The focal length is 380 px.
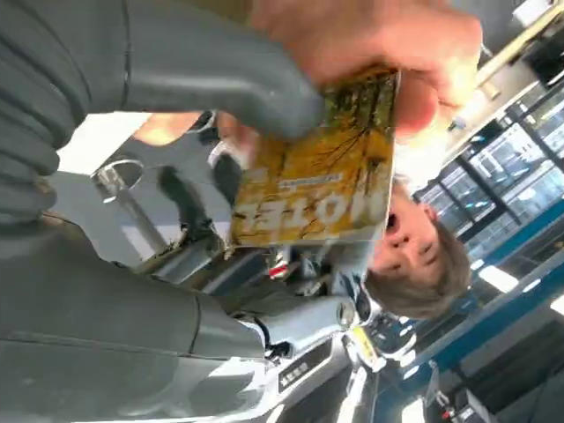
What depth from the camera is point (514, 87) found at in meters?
2.669

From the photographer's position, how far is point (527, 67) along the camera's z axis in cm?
263.6

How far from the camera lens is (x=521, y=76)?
2.651 m

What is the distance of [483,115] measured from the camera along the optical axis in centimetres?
273.8

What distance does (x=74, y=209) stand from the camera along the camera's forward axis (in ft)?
5.075
